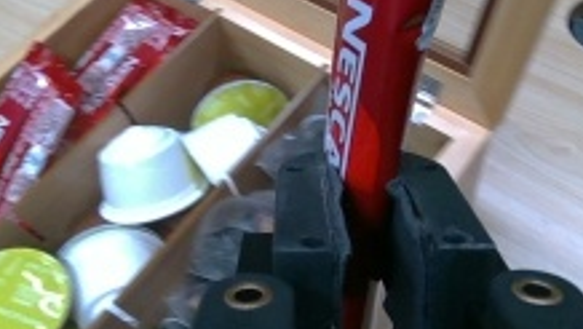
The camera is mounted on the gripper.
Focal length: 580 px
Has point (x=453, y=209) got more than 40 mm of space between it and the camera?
Yes.
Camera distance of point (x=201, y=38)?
295 mm.
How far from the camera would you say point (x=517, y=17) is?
215 mm.
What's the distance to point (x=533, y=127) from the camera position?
319 mm.
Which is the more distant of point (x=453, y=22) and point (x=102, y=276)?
Point (x=453, y=22).
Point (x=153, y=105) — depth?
292 mm.
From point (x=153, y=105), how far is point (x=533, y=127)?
205 mm.
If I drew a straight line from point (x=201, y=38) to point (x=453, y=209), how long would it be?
233 mm.
